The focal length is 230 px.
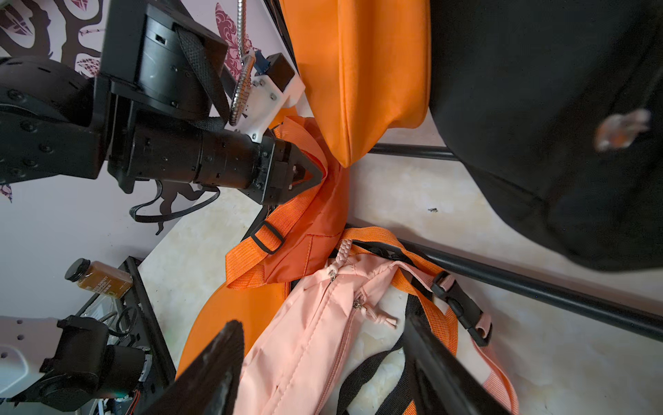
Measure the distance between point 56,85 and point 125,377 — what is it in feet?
1.26

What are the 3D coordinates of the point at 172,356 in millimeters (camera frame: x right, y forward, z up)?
(-253, 390, -245)

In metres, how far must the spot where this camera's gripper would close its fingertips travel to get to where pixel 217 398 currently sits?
0.04

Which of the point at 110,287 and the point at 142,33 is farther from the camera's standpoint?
the point at 110,287

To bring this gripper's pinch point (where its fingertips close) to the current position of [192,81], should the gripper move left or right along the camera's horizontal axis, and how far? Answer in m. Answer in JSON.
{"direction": "left", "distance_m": 0.096}

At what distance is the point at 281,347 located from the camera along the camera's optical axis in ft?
0.81

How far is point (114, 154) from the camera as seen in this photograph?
0.17 m

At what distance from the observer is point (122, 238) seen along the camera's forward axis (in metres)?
0.58

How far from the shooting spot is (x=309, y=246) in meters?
0.31

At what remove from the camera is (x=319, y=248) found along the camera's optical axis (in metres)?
0.31

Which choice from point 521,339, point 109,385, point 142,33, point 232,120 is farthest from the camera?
point 109,385

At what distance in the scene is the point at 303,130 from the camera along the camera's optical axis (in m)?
0.36

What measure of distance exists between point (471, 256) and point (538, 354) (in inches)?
4.01

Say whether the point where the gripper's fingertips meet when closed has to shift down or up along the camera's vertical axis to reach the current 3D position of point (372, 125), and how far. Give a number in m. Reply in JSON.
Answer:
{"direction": "up", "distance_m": 0.116}

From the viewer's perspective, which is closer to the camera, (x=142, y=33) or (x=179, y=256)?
(x=142, y=33)

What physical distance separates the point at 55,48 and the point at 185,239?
1.318ft

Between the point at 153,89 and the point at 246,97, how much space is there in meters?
0.07

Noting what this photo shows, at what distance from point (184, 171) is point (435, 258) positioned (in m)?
0.29

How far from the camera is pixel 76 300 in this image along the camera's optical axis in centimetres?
55.8

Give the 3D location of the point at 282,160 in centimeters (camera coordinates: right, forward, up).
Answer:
(-4.3, 24.6, 3.9)

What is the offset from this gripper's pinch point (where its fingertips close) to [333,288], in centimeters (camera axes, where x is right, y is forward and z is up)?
(1.2, 17.1, -4.4)

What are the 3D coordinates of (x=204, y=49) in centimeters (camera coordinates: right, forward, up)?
(-8.4, 16.4, 9.8)

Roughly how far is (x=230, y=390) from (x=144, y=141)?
0.554ft

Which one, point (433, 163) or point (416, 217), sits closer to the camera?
point (416, 217)

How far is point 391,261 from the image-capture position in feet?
0.91

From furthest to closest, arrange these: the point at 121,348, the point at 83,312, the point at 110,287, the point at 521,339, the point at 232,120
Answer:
the point at 83,312 → the point at 110,287 → the point at 121,348 → the point at 521,339 → the point at 232,120

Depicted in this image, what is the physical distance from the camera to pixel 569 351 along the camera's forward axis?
0.22 meters
